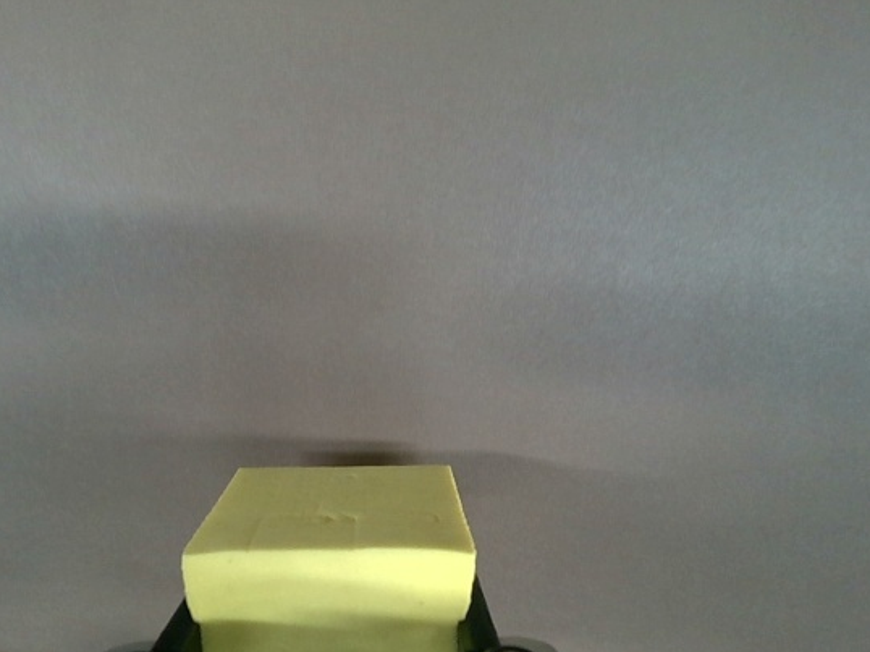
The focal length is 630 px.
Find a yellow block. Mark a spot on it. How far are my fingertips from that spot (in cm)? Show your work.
Where the fingertips would meet: at (336, 602), depth ≈ 16.4 cm
Yellow block: at (329, 578), depth ≈ 12.7 cm
Forward = object depth - fingertip depth = 12.7 - 16.4 = -3.7 cm
Right of the fingertips ≈ 0.1 cm
Down from the fingertips ≈ -1.8 cm
Total distance = sqrt(forward^2 + right^2 + down^2) = sqrt((-3.7)^2 + 0.1^2 + (-1.8)^2) = 4.1 cm
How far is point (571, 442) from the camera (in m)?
0.21
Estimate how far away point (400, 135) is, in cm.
19.3
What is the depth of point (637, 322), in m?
0.20
